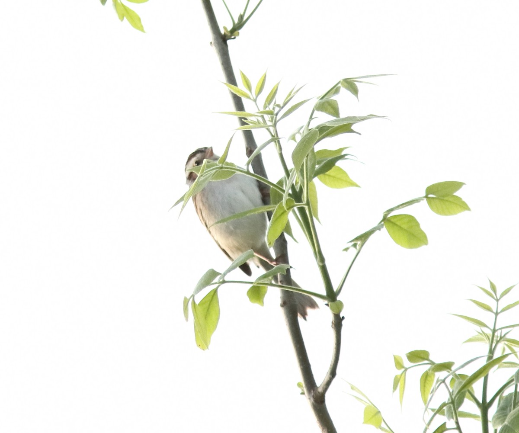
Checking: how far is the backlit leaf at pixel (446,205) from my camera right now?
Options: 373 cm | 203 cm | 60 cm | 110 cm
60 cm
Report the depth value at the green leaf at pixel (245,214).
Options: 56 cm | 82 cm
56 cm
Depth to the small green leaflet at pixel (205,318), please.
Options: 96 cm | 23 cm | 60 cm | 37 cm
60 cm
